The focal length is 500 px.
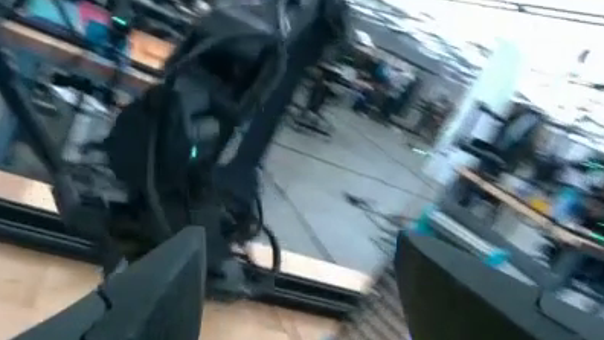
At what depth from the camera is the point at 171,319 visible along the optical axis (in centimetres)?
7.6

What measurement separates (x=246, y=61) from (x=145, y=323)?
35.7cm

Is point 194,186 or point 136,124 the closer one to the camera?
point 136,124

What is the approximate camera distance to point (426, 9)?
5.26 m

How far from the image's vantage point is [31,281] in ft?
1.75

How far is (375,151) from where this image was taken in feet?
17.72

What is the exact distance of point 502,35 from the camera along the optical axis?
514.7cm

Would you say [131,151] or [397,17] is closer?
[131,151]

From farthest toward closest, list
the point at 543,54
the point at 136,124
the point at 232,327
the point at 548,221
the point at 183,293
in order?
the point at 543,54 → the point at 548,221 → the point at 232,327 → the point at 136,124 → the point at 183,293

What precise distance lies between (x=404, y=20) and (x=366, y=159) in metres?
1.52

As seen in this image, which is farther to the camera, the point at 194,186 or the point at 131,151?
the point at 194,186

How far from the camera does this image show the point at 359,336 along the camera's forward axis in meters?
0.66

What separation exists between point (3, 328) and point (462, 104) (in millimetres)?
5098

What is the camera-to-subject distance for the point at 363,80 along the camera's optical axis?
547.3 cm

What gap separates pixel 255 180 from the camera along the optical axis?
0.64 meters

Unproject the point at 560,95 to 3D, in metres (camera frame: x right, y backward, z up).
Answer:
(2.286, -4.592, 0.667)

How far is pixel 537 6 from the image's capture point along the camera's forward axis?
15.897 feet

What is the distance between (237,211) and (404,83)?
5013mm

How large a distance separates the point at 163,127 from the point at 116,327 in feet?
1.06

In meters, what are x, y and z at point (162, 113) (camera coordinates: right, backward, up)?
(-0.106, -0.369, 0.043)

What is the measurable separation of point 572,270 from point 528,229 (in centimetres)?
41.9

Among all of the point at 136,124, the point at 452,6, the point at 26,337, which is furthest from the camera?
the point at 452,6

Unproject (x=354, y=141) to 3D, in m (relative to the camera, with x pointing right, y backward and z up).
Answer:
(0.553, -5.440, 0.316)
